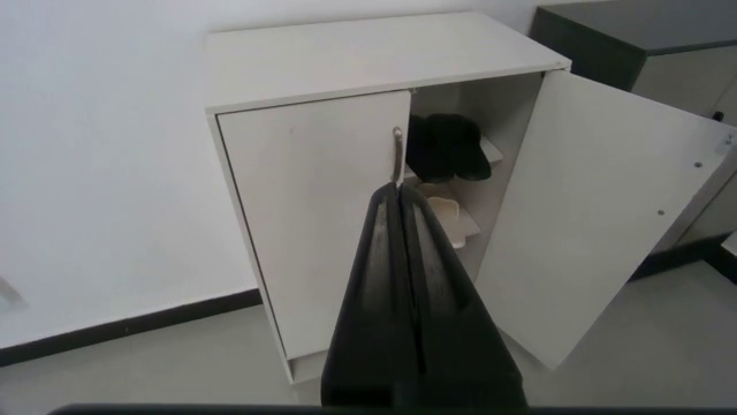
Estimate how far from the lens the spot at pixel (372,158) is. No need to be exact.
51 cm
how far away is the spot at pixel (285,257) from the camera in this shot
No need to be exact.
58 cm
What depth does the camera see the spot at pixel (211,232) at? No need to be exact.
85 cm
Order the spot at pixel (268,54) and the spot at pixel (618,371) by distance to the camera: which is closest?
the spot at pixel (268,54)
Camera-to-spot at pixel (270,187) range? No need to be exact.
49 cm
How far back from the lens is the spot at pixel (159,20)? No need to be exact.
57 cm
